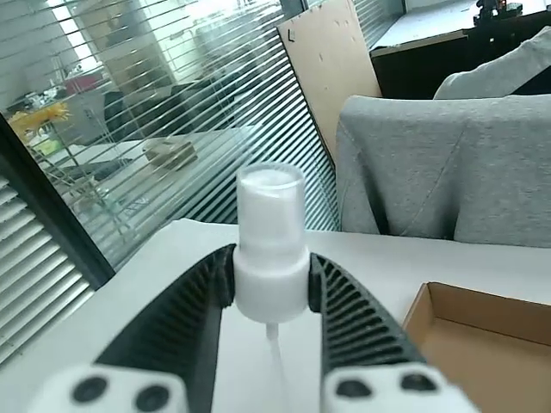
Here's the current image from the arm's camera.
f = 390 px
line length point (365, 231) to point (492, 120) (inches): 10.5
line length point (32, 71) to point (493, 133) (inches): 29.6
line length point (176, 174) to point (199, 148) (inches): 3.9
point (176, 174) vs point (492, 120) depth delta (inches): 21.1
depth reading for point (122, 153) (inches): 33.3
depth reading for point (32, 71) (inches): 27.5
